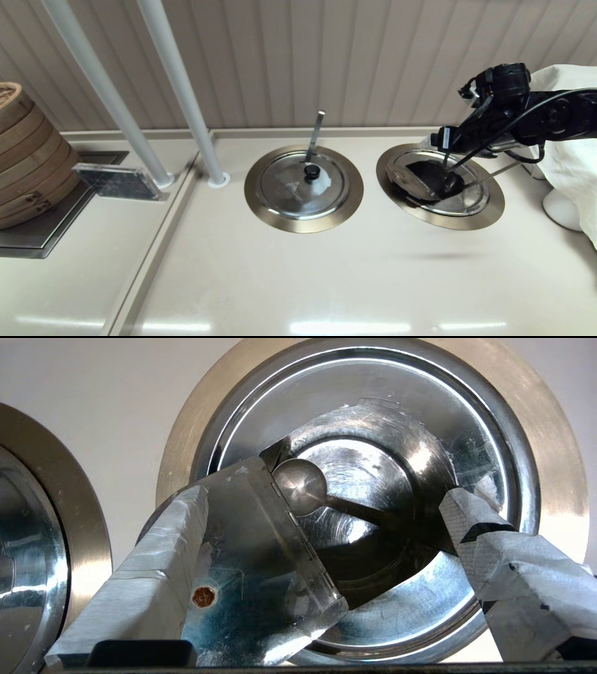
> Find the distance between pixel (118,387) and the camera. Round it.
0.26 m
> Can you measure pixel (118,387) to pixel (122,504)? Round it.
0.10 m
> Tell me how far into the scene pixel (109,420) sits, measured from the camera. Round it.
0.26 m
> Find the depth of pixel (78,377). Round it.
0.26 m
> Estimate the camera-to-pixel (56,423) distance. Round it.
0.26 m
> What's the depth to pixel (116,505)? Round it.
0.25 m
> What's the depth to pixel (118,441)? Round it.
0.25 m
